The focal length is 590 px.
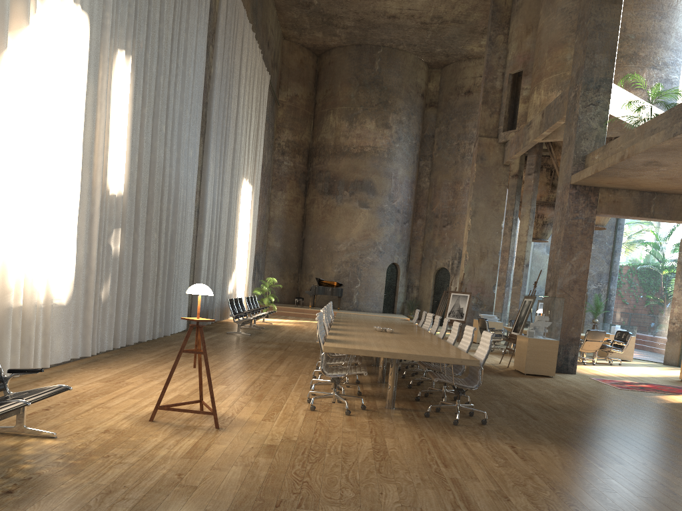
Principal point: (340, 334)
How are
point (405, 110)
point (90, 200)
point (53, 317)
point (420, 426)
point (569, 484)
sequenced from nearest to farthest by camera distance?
point (569, 484) < point (420, 426) < point (53, 317) < point (90, 200) < point (405, 110)

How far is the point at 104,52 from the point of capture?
25.6 feet

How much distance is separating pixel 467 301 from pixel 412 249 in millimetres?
10368

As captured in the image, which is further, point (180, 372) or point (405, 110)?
point (405, 110)

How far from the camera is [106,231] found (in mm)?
8344

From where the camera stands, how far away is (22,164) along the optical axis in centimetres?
615

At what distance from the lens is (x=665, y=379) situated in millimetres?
12786

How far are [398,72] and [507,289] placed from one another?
443 inches

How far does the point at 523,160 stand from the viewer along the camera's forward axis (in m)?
19.7

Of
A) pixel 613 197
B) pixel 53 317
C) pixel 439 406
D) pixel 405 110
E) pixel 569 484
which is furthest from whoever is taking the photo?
pixel 405 110

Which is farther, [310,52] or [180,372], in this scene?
[310,52]

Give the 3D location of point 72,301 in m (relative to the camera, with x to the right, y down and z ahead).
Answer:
(-3.46, -0.42, 7.55)

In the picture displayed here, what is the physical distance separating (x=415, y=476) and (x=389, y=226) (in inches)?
865

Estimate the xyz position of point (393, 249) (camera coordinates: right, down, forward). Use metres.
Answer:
(2.34, -3.75, 25.88)

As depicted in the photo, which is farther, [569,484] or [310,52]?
[310,52]

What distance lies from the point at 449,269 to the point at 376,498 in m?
22.7

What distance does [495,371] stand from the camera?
37.4ft

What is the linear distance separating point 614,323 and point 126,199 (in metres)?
31.5

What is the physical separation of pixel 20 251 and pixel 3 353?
3.60 ft

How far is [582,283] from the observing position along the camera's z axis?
39.4ft

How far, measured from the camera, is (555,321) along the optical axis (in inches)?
2123

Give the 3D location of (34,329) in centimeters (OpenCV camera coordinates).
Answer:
(-344, -5, 656)

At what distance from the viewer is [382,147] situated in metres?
25.0
